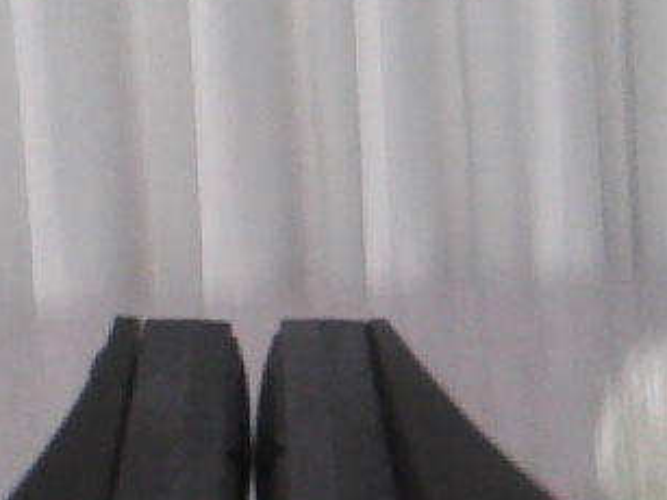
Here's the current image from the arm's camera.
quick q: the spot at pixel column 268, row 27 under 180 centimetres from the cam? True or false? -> true
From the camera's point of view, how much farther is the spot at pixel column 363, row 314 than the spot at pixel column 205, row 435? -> The spot at pixel column 363, row 314 sits deeper in the scene than the spot at pixel column 205, row 435, by 68.5 centimetres.
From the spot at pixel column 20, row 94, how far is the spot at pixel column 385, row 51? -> A straight line from the spot at pixel column 20, row 94 to the spot at pixel column 385, row 51 would be 28.4 centimetres long.
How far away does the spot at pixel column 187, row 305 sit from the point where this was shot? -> From where the picture was taken, the spot at pixel column 187, row 305 is about 84.4 centimetres away.
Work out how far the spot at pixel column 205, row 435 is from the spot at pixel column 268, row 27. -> The estimated distance from the spot at pixel column 268, row 27 to the spot at pixel column 205, row 435 is 74.1 centimetres.
